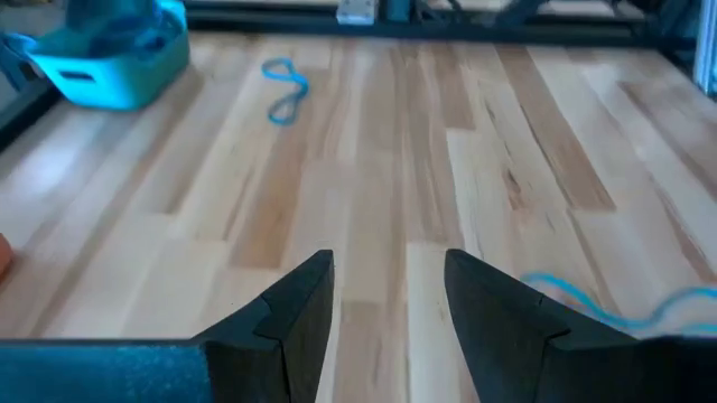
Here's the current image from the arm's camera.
### In terms of distance from the camera, by what margin does point <523, 50> exceed point <518, 133>?
125 mm

### Q: distance between point <269, 66> and point <160, 87>?
124 mm

### Can you tell me whether point <269, 66> or point <601, 265> is closer to the camera?
point <601, 265>

### Less than 900 mm between the lens and point <160, 87>?
yes

